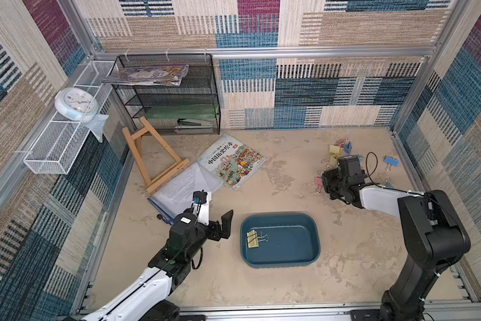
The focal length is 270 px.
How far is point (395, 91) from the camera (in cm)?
111.9
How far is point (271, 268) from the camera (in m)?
0.847
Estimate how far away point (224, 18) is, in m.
0.875
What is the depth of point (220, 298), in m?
0.804
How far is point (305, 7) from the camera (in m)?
0.856
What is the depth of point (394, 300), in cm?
64.8
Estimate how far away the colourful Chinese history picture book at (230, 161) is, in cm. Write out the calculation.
Edge pixels: (214, 177), (246, 145)
True size ≈ 19.2 cm
Size in the image = sqrt((246 - 214)^2 + (177 - 145)^2) = 45 px
Depth = focal length * true size / size in the image = 270 * 19.2 / 45 = 115.2 cm
